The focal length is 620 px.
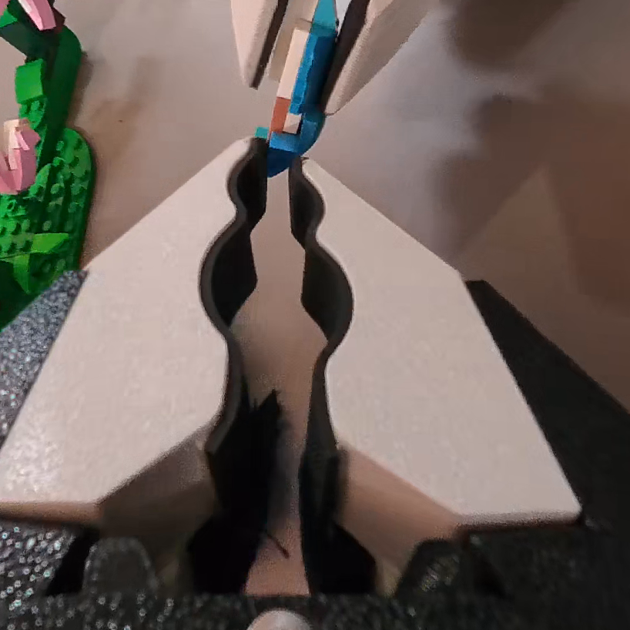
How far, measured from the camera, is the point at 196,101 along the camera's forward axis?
23.3 cm

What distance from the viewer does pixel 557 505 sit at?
7.0cm

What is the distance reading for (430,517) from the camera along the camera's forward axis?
6.9cm

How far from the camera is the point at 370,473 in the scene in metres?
0.072

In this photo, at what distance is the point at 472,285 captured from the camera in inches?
3.82

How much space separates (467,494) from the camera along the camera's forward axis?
7.1 cm

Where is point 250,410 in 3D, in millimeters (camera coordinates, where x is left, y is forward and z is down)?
(20, 188, 26)

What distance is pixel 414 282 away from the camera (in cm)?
9.6

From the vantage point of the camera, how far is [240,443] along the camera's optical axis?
0.600 ft

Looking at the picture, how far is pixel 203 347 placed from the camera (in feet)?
0.274
